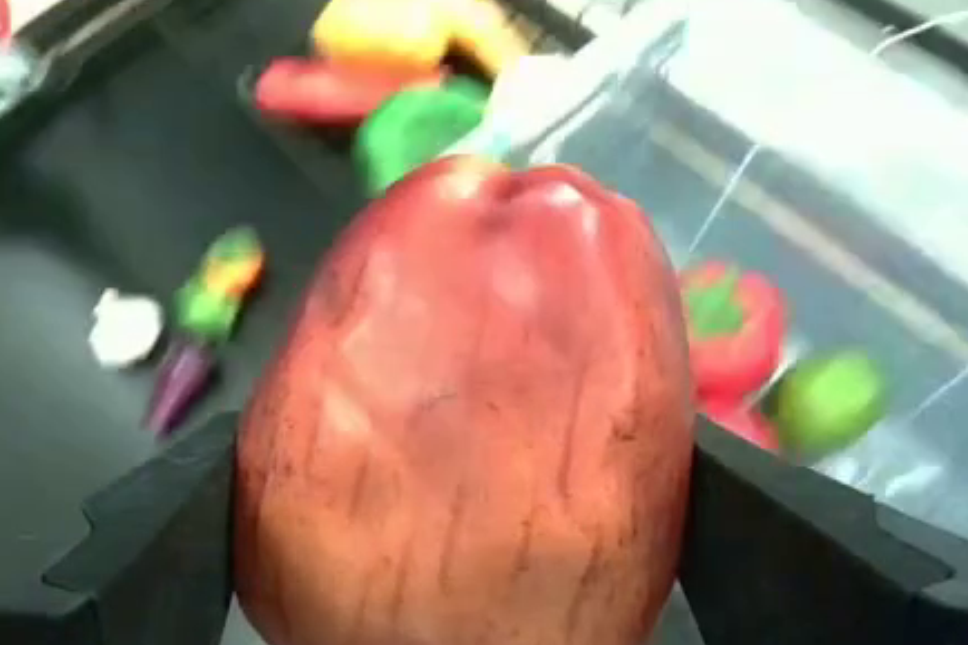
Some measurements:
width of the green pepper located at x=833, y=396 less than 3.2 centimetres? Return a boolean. false
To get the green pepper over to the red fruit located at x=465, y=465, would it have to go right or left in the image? left
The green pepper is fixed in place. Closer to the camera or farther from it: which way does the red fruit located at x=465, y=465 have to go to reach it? farther
